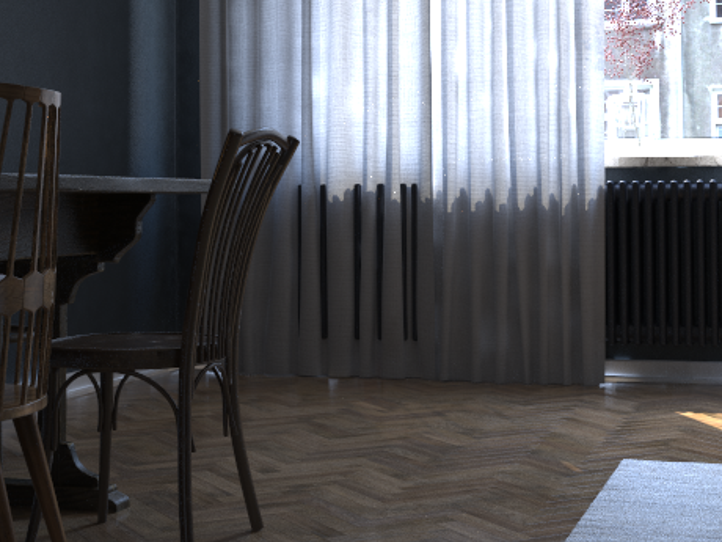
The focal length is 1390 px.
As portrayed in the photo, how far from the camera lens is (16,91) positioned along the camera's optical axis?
2047mm

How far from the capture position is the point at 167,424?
4294 millimetres

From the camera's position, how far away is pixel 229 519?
9.91 ft

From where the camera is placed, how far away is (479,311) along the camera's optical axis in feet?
17.0

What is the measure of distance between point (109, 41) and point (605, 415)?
2.30 m

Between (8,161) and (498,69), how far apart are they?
1.78 meters

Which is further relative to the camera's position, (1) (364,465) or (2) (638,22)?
(2) (638,22)

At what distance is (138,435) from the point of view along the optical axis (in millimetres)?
4099

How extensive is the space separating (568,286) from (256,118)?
1393 mm

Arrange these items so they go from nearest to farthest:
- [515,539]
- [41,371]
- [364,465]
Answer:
1. [41,371]
2. [515,539]
3. [364,465]

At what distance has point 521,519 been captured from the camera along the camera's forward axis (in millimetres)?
2986

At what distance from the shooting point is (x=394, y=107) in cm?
525

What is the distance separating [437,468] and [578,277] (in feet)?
5.72

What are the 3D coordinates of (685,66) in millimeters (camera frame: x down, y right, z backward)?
(-788, 1254, -5313)

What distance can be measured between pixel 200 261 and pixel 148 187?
0.25m

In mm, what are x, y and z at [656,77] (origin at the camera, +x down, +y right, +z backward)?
(-750, 1151, -5346)

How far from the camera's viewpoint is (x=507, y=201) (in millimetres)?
5160

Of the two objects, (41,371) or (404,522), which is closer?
(41,371)

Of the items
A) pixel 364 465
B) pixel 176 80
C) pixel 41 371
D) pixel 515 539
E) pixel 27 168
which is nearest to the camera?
pixel 41 371

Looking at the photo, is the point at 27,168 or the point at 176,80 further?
the point at 176,80

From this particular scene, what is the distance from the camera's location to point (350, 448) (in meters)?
3.85

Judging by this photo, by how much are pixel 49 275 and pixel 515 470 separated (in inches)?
66.4

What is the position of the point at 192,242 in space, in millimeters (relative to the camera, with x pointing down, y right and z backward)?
(-119, -693, -5750)
